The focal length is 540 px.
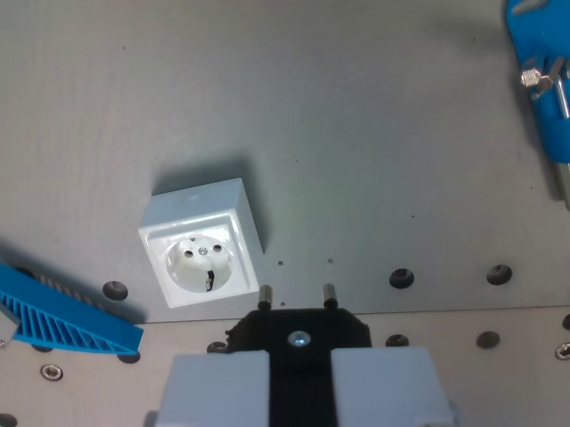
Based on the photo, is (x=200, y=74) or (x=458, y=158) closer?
(x=200, y=74)

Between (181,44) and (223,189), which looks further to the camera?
(223,189)

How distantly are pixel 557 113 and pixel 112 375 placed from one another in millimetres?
371

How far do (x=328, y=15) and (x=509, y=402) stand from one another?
346 millimetres

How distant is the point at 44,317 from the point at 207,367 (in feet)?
1.026

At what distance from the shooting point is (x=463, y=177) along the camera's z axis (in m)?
0.361

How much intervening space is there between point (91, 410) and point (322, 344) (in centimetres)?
40.5

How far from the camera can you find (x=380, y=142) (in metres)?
0.348

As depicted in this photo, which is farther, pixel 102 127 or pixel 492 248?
pixel 492 248

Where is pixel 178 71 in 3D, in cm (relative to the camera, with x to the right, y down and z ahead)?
(-6.4, -9.0, 32.8)

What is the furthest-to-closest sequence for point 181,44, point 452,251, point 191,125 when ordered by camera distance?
point 452,251
point 191,125
point 181,44

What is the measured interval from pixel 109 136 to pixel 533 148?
0.272 metres

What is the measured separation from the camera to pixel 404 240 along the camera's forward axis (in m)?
0.381

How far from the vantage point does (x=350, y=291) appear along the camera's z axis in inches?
15.75

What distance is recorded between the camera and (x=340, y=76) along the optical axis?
1.080 ft

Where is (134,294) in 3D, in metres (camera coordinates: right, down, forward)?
(-0.112, 0.054, 0.404)

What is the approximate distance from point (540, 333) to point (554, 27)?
0.762ft

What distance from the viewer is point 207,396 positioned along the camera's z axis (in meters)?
0.099

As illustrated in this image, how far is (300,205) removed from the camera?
368 mm

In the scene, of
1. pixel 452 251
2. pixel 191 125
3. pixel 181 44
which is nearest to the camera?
pixel 181 44

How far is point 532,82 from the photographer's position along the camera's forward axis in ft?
0.948

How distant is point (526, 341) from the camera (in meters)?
0.426

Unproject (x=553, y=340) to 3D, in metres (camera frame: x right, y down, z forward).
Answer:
(0.209, 0.093, 0.427)
